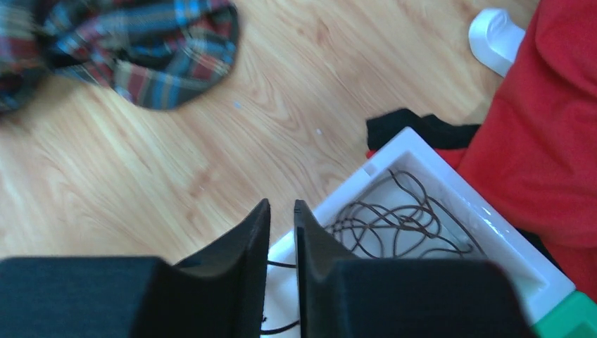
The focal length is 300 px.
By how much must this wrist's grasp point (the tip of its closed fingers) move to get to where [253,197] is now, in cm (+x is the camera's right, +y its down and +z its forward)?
(-3.2, 0.8, 12.3)

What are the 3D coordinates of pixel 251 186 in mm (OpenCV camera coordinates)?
(-40, 18, 274)

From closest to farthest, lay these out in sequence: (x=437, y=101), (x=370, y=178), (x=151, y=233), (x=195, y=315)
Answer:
(x=195, y=315), (x=370, y=178), (x=437, y=101), (x=151, y=233)

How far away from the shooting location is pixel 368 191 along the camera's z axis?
0.820ft

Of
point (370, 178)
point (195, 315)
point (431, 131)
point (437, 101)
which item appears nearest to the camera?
point (195, 315)

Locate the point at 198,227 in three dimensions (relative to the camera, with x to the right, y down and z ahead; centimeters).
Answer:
(-8.8, 5.5, 27.5)

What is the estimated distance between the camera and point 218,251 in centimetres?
8.3

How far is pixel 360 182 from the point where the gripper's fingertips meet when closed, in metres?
0.058

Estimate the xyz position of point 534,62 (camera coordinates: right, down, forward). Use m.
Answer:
(0.163, -0.071, 0.204)

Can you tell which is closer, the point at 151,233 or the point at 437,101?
the point at 437,101

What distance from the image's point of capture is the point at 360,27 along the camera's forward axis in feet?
0.930

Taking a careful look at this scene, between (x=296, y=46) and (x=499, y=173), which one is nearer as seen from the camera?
(x=499, y=173)

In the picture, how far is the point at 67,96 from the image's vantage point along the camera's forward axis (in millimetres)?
323

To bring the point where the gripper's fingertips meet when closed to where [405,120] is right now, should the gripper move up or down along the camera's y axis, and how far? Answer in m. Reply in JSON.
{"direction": "up", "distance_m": 0.053}

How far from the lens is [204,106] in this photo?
0.968 feet

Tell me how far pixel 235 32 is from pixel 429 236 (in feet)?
0.838

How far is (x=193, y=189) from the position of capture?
11.11 inches

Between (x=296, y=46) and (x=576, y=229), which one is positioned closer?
(x=576, y=229)

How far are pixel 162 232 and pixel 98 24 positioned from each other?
7.52 inches

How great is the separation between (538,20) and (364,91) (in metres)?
0.126

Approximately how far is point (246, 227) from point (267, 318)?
0.584 ft

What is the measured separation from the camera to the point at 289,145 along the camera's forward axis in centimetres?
27.5

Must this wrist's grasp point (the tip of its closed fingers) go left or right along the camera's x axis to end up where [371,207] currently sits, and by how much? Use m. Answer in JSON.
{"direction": "right", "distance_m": 0.068}

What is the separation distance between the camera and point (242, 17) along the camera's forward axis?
305 millimetres

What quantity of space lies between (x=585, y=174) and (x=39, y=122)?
47.2 cm

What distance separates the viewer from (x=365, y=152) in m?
0.263

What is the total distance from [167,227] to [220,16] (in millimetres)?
206
